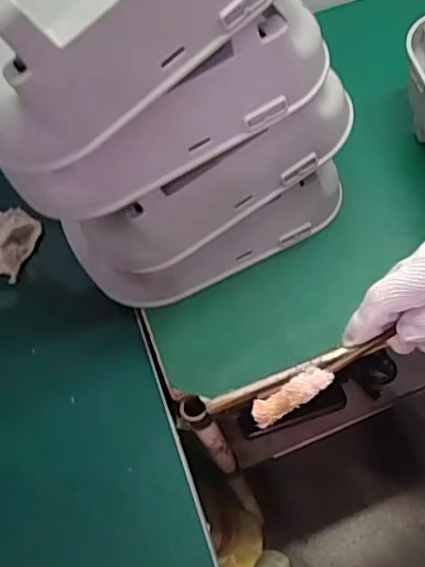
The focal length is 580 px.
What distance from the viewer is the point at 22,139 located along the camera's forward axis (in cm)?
45.6

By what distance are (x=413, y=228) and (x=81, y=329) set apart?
408 millimetres

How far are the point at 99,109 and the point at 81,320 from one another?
1.005 feet

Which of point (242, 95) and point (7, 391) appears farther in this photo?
point (7, 391)

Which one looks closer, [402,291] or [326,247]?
[402,291]

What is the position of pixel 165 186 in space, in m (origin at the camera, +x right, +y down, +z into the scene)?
(-0.038, -0.086, 0.536)

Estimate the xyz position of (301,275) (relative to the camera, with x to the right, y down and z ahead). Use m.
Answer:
(0.105, -0.008, 0.655)

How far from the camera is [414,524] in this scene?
3.851 feet

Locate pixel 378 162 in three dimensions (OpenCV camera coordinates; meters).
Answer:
(0.213, -0.152, 0.713)

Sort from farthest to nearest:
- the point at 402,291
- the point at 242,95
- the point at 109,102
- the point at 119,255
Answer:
the point at 119,255
the point at 242,95
the point at 109,102
the point at 402,291

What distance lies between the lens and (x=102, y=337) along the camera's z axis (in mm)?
675

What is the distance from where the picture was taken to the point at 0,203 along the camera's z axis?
805 mm

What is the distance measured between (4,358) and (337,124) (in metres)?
0.445

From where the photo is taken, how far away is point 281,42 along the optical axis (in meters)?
0.480

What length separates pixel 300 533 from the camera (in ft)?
3.869

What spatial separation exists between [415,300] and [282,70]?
0.246 metres

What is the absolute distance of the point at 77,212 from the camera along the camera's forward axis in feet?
1.727

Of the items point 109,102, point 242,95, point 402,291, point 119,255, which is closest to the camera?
point 402,291

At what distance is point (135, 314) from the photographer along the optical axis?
0.669 m

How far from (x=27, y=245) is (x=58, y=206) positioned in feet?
0.866

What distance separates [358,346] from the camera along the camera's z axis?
0.395 m

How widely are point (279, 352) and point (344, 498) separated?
75.4 cm

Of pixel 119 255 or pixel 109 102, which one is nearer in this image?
pixel 109 102
